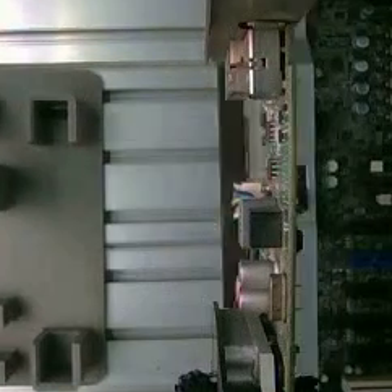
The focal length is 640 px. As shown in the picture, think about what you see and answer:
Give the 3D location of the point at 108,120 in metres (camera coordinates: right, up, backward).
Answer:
(-0.058, 0.049, -0.424)

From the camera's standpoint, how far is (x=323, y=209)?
16.05 inches

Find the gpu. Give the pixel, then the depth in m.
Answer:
(247, 368), 0.134 m

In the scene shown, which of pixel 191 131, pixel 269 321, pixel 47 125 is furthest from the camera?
pixel 191 131

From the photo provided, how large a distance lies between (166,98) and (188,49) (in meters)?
0.04

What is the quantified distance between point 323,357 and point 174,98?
196 mm

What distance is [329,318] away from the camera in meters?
0.41

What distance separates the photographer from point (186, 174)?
1.388 ft

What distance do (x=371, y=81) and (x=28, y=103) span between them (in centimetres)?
22.1

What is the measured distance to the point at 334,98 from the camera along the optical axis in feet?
1.33

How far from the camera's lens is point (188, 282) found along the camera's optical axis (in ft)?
1.40

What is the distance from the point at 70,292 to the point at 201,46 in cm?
18.4

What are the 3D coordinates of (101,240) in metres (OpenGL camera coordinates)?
(-0.062, -0.030, -0.422)

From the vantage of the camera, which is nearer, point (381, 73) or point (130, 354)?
point (381, 73)

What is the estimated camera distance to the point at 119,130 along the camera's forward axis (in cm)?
42.4

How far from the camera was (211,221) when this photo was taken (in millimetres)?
423

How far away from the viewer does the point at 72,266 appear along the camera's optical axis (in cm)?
42.3
